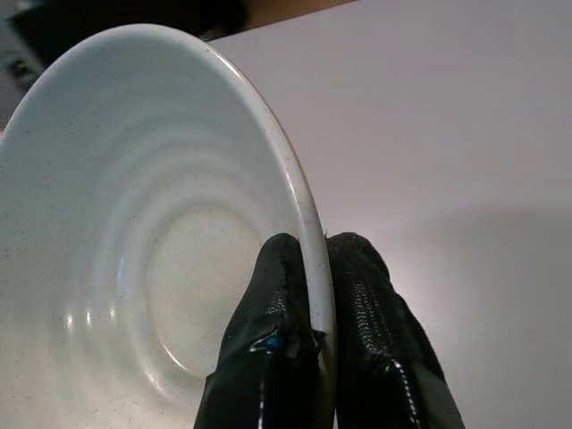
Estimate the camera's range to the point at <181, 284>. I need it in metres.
0.14 m
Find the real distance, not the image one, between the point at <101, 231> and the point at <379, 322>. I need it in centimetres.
12 cm
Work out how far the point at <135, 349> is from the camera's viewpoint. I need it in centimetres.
15 cm
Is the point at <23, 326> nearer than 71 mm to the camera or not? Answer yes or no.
no
